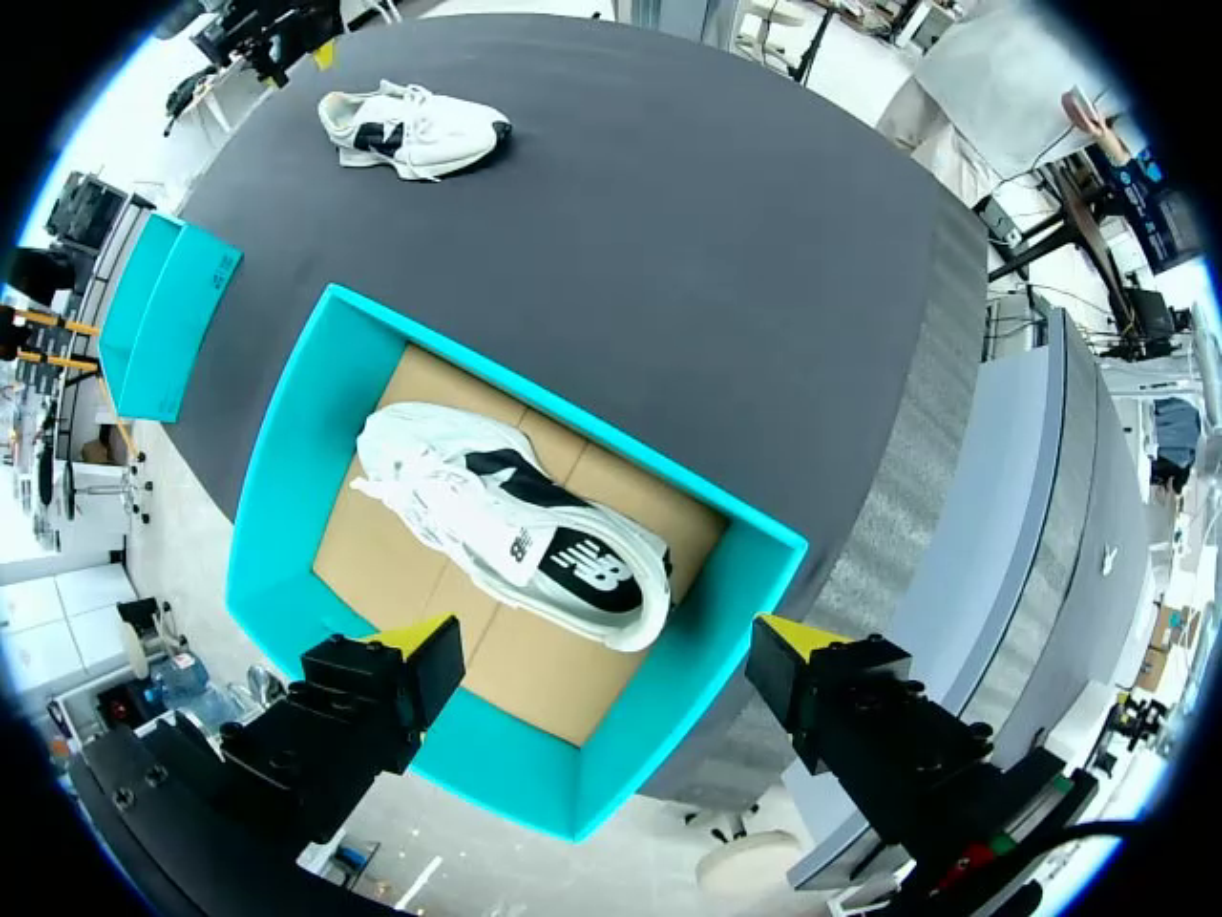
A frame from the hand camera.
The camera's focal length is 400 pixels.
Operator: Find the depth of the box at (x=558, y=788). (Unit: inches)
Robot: Roughly 10.9 inches from the viewpoint.
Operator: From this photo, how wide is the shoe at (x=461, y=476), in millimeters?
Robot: Maybe 90 millimeters.
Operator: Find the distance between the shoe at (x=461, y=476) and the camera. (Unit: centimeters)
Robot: About 26.2 centimeters from the camera.
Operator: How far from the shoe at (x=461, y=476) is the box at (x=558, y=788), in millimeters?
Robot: They're about 288 millimeters apart.
